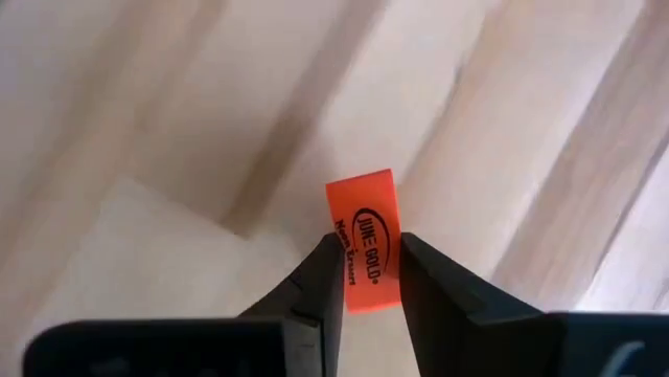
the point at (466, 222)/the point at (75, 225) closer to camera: The point at (75, 225).
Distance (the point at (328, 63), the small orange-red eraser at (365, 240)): 6.0 centimeters.
